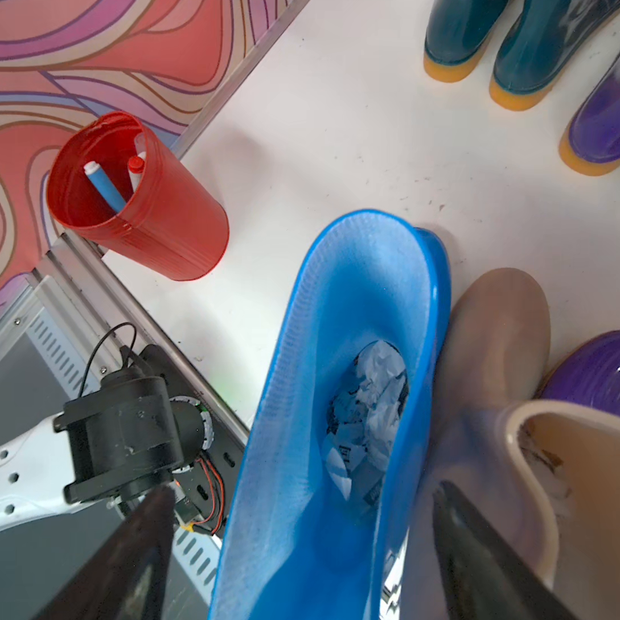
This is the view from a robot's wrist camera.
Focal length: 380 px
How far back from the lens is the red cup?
12.6 inches
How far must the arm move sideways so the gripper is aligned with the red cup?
left by 5.6 inches
